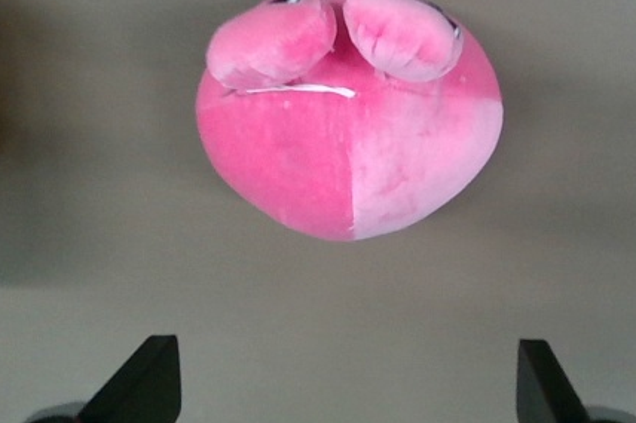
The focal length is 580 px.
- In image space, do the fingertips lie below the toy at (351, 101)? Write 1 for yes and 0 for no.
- 1.
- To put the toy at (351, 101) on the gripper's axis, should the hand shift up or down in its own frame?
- Up.
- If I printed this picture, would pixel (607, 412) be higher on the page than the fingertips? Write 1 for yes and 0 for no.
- 0.
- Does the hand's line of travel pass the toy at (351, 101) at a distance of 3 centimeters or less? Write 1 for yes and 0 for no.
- 0
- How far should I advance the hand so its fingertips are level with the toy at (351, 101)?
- Around 12.7 centimeters.
